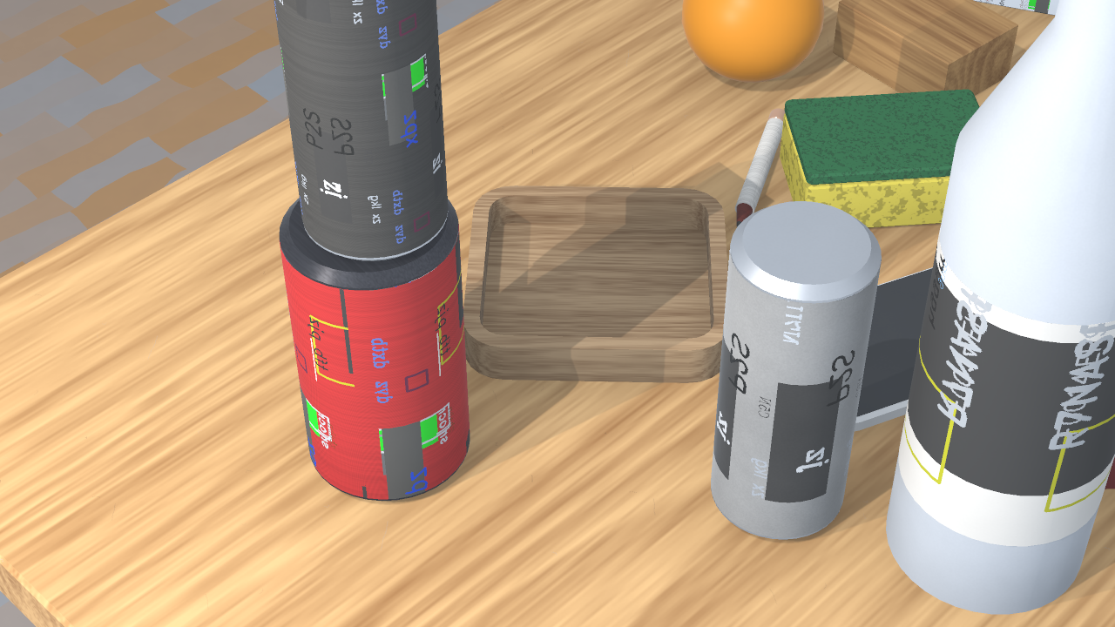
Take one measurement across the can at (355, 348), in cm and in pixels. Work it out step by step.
True span ≈ 6.4 cm
Endpoints: (295, 351), (464, 343)
Span in the image = √((464 - 295)² + (351 - 343)²) = 169 px
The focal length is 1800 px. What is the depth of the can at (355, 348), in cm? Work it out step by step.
Distance = focal length · true span / span in the image = 1800 · 6.4 / 169 = 68.2 cm
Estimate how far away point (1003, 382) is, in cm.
60.1
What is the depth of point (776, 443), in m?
0.665
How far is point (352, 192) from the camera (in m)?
0.617
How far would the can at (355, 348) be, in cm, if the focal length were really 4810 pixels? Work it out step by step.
Distance = focal length · true span / span in the image = 4810 · 6.4 / 169 = 182.2 cm
